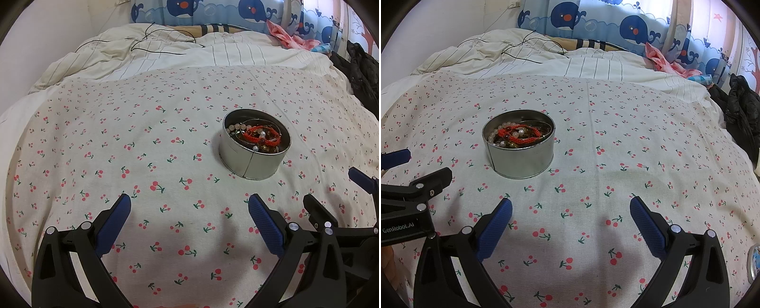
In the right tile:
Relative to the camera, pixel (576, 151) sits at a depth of 21 cm.
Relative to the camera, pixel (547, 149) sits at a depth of 17 cm.
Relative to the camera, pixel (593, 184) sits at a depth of 17 cm.
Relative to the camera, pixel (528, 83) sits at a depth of 36 cm.
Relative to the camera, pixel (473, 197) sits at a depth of 14 cm.
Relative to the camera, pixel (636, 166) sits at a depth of 19 cm.
